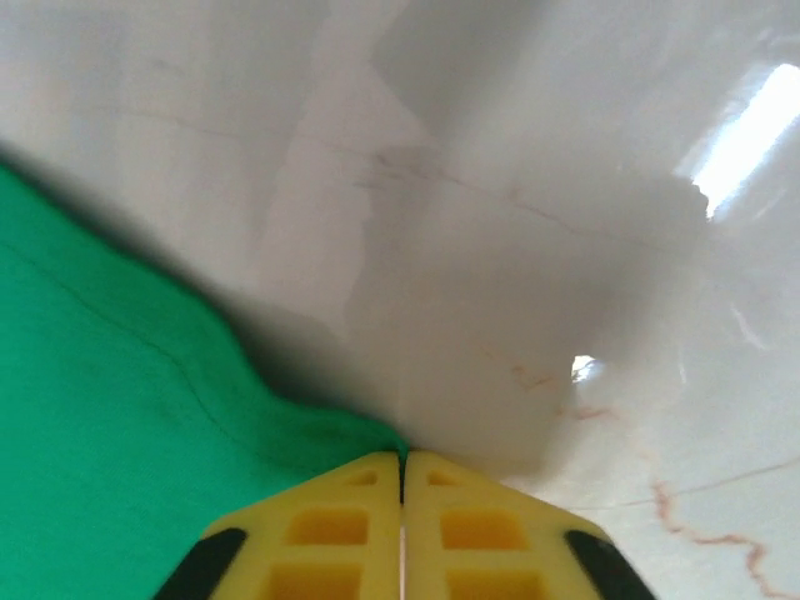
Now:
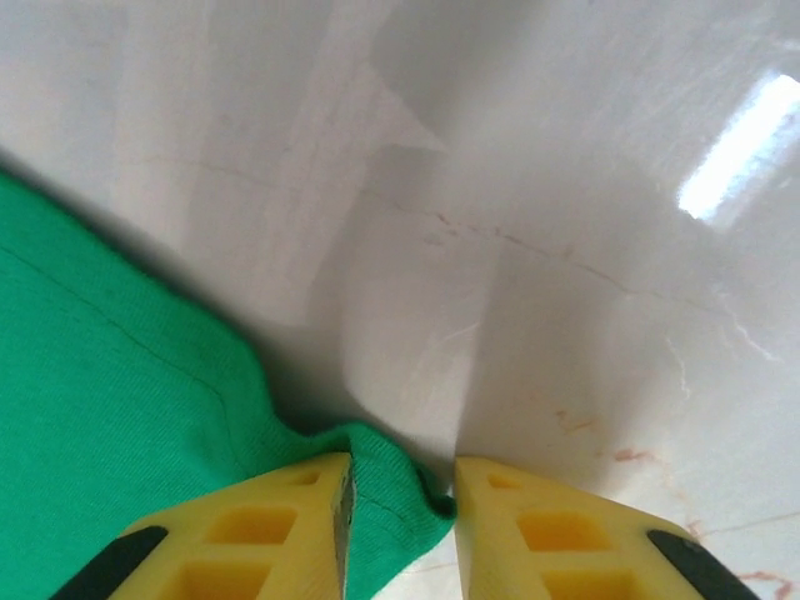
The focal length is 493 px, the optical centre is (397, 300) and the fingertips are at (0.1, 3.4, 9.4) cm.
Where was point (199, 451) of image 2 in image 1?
[160, 421]
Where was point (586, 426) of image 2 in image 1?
[545, 383]
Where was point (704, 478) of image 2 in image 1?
[667, 435]
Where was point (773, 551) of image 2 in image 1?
[745, 511]
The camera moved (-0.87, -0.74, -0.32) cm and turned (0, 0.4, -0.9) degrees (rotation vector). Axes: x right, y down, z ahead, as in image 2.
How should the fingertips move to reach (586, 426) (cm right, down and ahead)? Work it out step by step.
In image 1: (545, 383)
Lens distortion: small
With the camera's turn undone = (545, 383) rotated by (0, -0.4, 0.9) degrees = (540, 385)
Parallax in x = 540 - 586 = -46 px
Pixels from centre = 540 - 397 = 143 px
Depth = (focal length × move right - pixels from centre × move ahead) / parallax = (493 × (-0.87) - 143 × (-0.32)) / (-46) = (-428.91 - (-45.76)) / (-46) = -383.15 / (-46) = 8.3 cm
Right of the camera = (x - centre x) × depth / focal length = (586 - 397) × 8.3 / 493 = 3.2 cm
Down from the camera = (y - centre y) × depth / focal length = (426 - 300) × 8.3 / 493 = 2.1 cm
From the fingertips = (right, down, depth) - fingertips = (3.2, 2.1, 8.3) - (0.1, 3.4, 9.4) = (3.1, -1.3, -1.1) cm
Would closing now pinch that exact spot? maybe
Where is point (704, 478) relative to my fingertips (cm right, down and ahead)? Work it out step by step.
In image 1: (667, 435)
Lens distortion: small
With the camera's turn undone = (667, 435) rotated by (0, -0.4, 0.9) degrees = (660, 439)
Parallax in x = 660 - 704 = -44 px
Pixels from centre = 660 - 397 = 263 px
Depth = (focal length × move right - pixels from centre × move ahead) / parallax = (493 × (-0.87) - 263 × (-0.32)) / (-44) = (-428.91 - (-84.16)) / (-44) = -344.75 / (-44) = 7.8 cm
Right of the camera = (x - centre x) × depth / focal length = (704 - 397) × 7.8 / 493 = 4.9 cm
Down from the camera = (y - centre y) × depth / focal length = (478 - 300) × 7.8 / 493 = 2.8 cm
From the fingertips = (right, down, depth) - fingertips = (4.9, 2.8, 7.8) - (0.1, 3.4, 9.4) = (4.8, -0.6, -1.6) cm
Would closing now pinch that exact spot? maybe
